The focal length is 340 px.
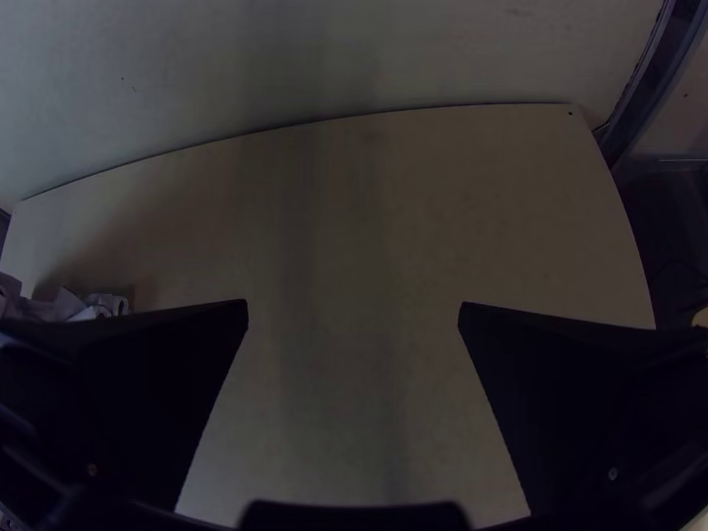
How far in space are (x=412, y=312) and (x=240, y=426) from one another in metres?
0.21

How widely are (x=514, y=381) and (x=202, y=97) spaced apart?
18.29 inches

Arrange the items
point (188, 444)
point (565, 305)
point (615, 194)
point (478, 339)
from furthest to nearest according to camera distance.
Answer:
point (615, 194)
point (565, 305)
point (478, 339)
point (188, 444)

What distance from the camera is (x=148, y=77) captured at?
0.33m

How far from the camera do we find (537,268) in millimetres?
322

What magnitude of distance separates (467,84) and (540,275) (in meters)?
0.26

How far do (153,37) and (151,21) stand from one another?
0.079ft

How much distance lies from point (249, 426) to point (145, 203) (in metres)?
0.34

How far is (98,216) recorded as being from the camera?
43.5 cm

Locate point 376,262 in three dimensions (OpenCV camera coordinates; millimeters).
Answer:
(23, -3, 350)

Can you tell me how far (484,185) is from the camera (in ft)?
1.18

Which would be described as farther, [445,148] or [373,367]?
[445,148]

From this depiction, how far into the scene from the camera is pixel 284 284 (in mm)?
355

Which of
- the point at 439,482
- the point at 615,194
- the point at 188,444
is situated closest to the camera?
the point at 188,444

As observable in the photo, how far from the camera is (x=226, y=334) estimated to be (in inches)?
3.70

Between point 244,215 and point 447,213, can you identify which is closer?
point 447,213

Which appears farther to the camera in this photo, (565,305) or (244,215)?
(244,215)

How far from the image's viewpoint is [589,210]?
329mm

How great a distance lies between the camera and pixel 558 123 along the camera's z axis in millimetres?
371

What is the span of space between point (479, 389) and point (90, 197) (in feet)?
2.12

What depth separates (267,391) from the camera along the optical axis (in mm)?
320

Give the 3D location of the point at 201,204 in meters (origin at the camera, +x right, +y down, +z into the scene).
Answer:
(-0.201, -0.077, 0.407)

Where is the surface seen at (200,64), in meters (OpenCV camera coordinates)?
(-0.192, -0.241, 0.330)
